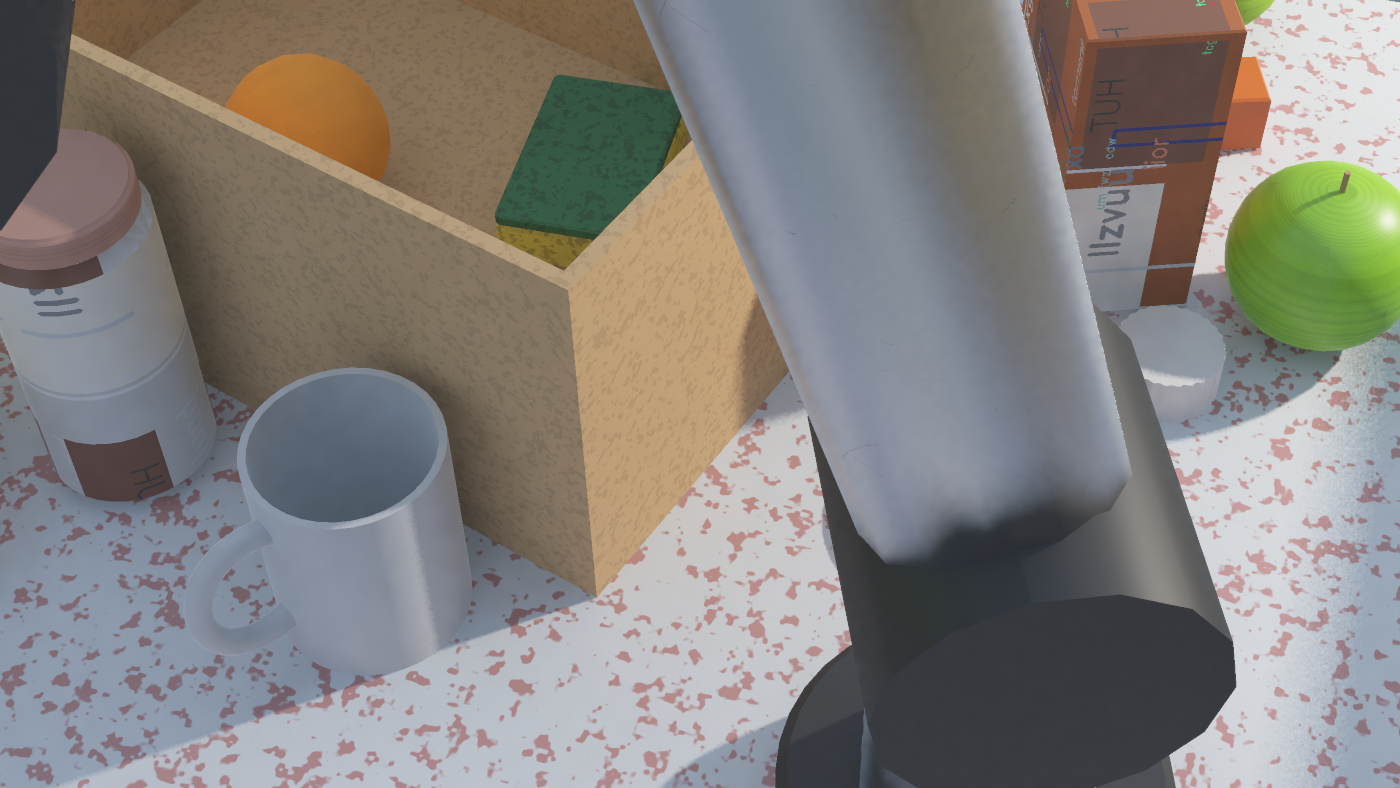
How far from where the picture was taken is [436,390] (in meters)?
0.777

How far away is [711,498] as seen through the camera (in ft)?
2.763

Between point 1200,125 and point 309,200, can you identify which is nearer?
point 309,200

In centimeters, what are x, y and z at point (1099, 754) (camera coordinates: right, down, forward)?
(11.5, 10.3, 60.8)

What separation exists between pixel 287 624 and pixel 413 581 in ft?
0.181

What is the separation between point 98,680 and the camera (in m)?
0.791

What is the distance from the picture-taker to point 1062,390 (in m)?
0.524

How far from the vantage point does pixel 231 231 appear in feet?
2.584

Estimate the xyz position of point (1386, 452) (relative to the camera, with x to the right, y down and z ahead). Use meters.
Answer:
(0.276, 0.024, 0.852)

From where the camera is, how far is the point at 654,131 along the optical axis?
0.941 meters

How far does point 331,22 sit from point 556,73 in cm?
11.9

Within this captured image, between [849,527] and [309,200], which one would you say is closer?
[849,527]

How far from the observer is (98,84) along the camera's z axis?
30.41 inches

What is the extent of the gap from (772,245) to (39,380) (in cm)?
40.8

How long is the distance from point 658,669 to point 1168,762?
0.620ft

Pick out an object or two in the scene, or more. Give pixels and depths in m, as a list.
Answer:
- mug [346,570]: 0.740 m
- box [1137,132]: 0.827 m

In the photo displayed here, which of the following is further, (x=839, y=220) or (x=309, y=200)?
(x=309, y=200)

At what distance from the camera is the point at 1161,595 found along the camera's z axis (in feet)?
1.820
